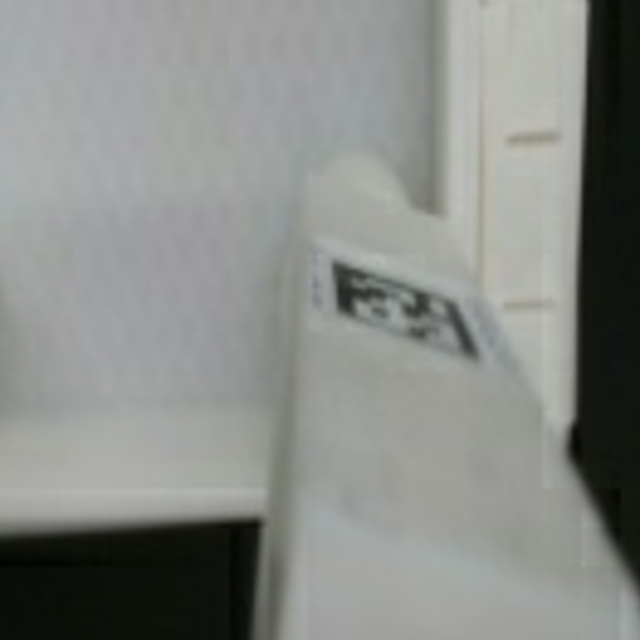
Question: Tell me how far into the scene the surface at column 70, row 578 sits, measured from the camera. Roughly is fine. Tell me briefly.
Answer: 8 inches.

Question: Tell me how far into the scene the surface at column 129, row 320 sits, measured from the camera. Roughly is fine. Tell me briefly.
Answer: 7 inches.

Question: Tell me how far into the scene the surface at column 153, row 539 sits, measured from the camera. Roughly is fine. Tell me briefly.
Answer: 8 inches.

